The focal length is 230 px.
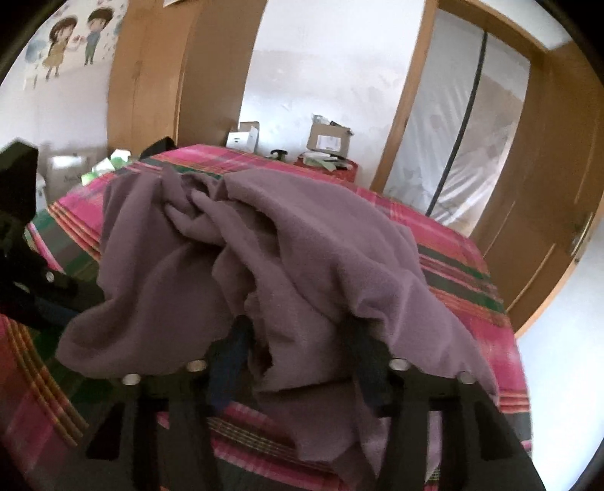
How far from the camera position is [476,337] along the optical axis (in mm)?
203

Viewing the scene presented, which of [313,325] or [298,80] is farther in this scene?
[298,80]

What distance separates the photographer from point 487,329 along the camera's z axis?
0.216 m

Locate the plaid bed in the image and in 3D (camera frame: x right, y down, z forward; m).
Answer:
(453, 241), at (0.309, -0.037, 0.402)

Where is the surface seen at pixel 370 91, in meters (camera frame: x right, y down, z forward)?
(0.382, -0.928, 1.005)

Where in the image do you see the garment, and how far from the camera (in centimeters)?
[302,241], 11.7 centimeters

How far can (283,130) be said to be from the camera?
1.304 metres

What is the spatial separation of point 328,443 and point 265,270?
3.95 inches

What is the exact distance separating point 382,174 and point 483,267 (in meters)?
1.042

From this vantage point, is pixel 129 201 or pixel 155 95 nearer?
pixel 129 201

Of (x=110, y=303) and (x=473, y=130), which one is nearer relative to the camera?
(x=110, y=303)

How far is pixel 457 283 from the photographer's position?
283 mm

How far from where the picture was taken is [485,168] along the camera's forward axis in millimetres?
1162

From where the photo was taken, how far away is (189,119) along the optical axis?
945 mm

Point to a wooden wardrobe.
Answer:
[150, 76]

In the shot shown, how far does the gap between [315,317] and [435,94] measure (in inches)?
66.48

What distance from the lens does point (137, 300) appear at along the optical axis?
13.3 centimetres

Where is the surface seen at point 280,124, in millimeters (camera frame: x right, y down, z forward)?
(-133, -850, 1287)

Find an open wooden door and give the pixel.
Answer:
(547, 188)

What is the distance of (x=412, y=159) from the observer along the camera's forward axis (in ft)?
4.458

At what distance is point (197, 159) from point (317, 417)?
531 millimetres
